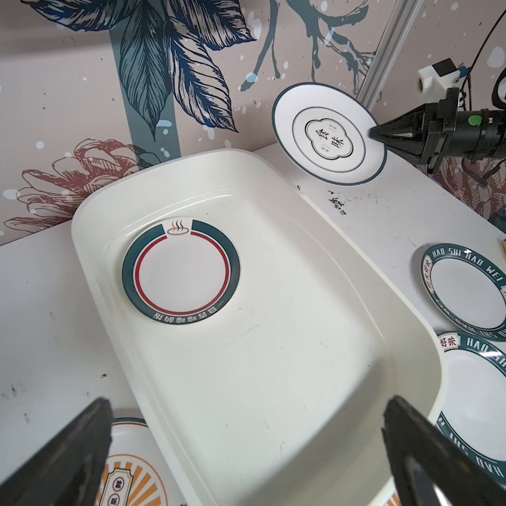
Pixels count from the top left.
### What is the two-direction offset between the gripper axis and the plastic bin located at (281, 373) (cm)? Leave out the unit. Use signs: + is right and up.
[4.7, -22.4]

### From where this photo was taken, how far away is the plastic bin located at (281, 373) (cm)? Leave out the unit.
37.9

